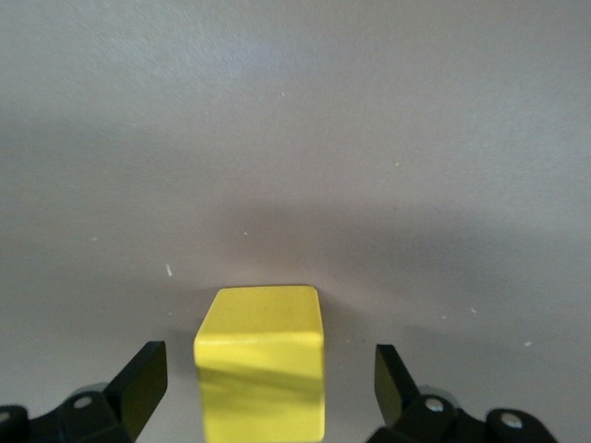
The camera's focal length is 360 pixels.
does the camera sit more than 27 centimetres from the spot at pixel (212, 39)
Return JSON.

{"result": false}

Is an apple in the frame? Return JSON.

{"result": false}

At which pixel can you see the yellow block, and how far away, in cm? Return JSON.

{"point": [260, 370], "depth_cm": 13.0}

